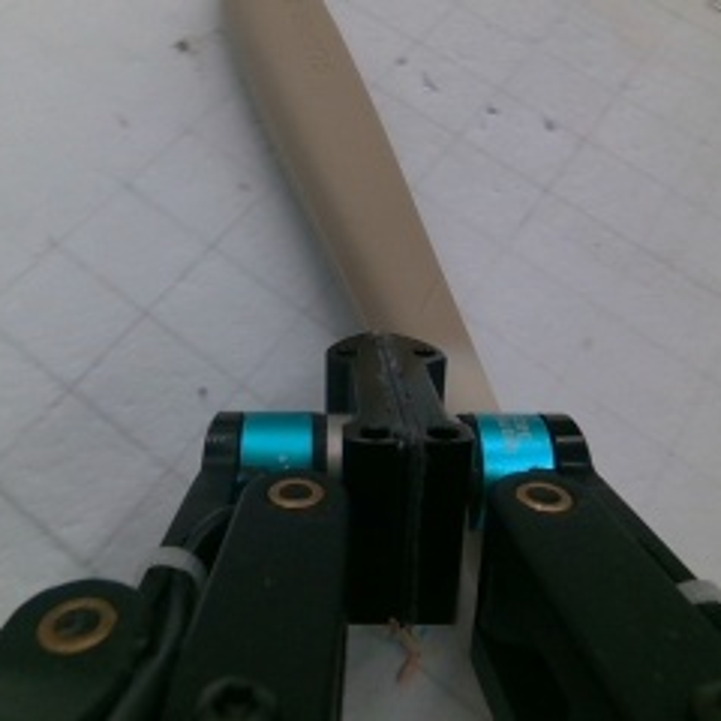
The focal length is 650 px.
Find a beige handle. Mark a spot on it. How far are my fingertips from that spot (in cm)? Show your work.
Where the fingertips would meet: pixel (374, 397), depth ≈ 11.2 cm
Beige handle: pixel (304, 82), depth ≈ 13.3 cm
Ahead = object depth − fingertip depth = 13.3 − 11.2 = 2.1 cm
Right of the fingertips ≈ -1.2 cm
Down from the fingertips ≈ -6.3 cm
Distance = √(ahead² + right² + down²) = √(2.1² + (-1.2)² + (-6.3)²) = 6.7 cm
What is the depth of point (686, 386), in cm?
12.6
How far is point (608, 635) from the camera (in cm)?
4.9
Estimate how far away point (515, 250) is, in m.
0.135
